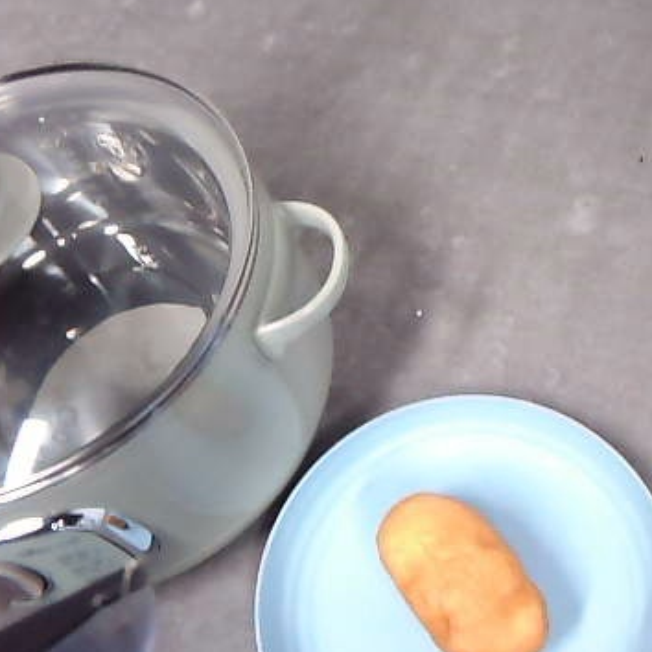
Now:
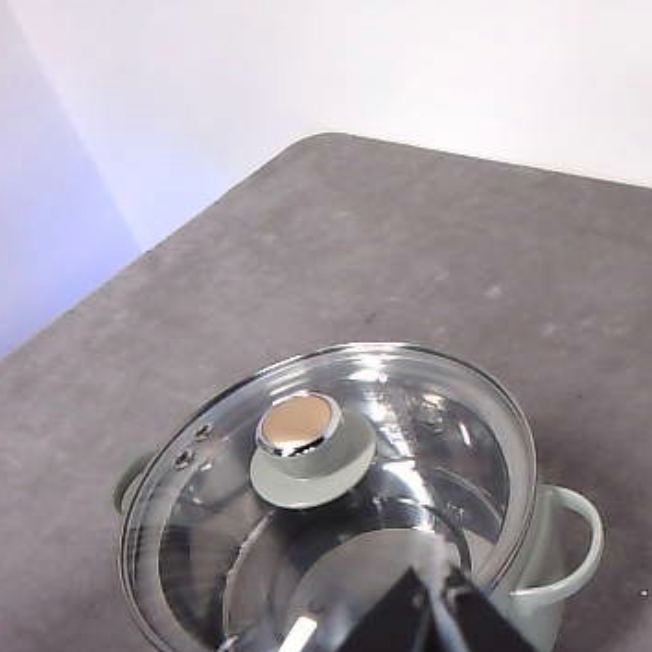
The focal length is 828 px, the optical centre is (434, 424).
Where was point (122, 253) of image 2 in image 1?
out of view
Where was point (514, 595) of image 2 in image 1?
[258, 335]
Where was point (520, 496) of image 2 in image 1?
[241, 215]
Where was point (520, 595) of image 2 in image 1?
[264, 333]
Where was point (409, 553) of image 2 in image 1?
[145, 329]
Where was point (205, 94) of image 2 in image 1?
out of view
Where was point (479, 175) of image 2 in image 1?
out of view
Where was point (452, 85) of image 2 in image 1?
out of view
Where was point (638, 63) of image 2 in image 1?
out of view
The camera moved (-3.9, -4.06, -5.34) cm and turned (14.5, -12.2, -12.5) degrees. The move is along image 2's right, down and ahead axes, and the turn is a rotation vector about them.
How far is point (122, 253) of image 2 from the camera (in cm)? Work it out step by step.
Same point in image 1: out of view, so can't triangulate
Depth ≈ 170.6 cm
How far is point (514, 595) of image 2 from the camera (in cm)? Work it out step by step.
Same point in image 1: (258, 335)
Lens distortion: small
Without the rotation = (258, 335) rotated by (-14.5, 12.2, 12.5) degrees = (436, 528)
Disparity in x = 436 − 514 = -78 px
Pixels from centre = 436 − 434 = 2 px
Depth = (focal length × move right − pixels from centre × move ahead) / disparity = (828 × (-3.9) − 2 × (-5.34)) / (-78) = (-3229.2 − (-10.68)) / (-78) = -3218.52 / (-78) = 41.3 cm
